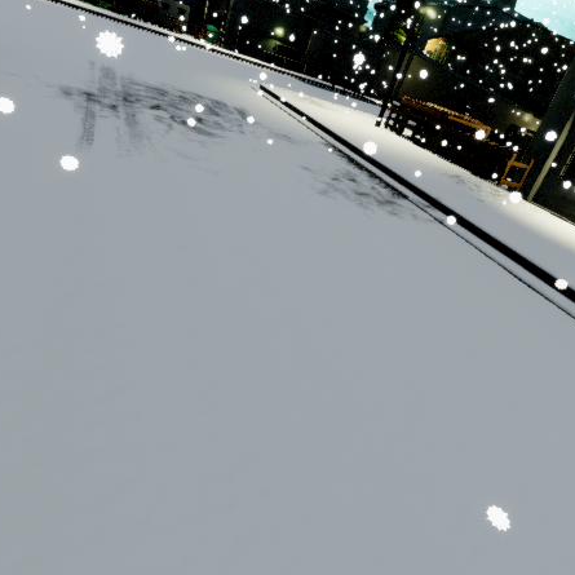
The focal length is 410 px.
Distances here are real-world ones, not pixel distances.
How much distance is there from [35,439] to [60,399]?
0.28 metres

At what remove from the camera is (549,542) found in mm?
2623

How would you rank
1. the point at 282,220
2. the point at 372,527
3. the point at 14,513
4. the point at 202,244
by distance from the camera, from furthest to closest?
the point at 282,220
the point at 202,244
the point at 372,527
the point at 14,513

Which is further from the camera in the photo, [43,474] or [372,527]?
[372,527]

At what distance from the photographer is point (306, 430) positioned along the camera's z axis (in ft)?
9.50

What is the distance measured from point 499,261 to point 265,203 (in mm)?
4207

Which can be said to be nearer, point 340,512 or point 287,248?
point 340,512

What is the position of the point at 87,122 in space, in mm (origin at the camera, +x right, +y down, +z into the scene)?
(-3459, -2931, 7386)

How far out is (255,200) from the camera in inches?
250

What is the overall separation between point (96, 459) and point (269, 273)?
8.25 feet

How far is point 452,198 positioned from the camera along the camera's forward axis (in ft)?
30.9

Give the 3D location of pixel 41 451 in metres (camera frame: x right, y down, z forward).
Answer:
(-1.25, 0.82, 2.39)

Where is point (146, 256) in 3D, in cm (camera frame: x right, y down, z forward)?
(-135, -33, 421)

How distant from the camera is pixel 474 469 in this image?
9.76 ft

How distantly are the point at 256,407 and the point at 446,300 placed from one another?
3220 millimetres

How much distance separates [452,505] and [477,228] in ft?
20.9

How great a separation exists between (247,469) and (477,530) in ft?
4.75

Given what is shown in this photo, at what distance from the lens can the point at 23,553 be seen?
2014 millimetres

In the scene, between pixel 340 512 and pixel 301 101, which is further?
pixel 301 101

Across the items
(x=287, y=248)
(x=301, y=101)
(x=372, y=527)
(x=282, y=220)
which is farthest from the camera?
(x=301, y=101)

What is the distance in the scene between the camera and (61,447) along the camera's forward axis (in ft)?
7.99

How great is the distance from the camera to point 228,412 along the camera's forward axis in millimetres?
2866

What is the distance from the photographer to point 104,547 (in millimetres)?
2098
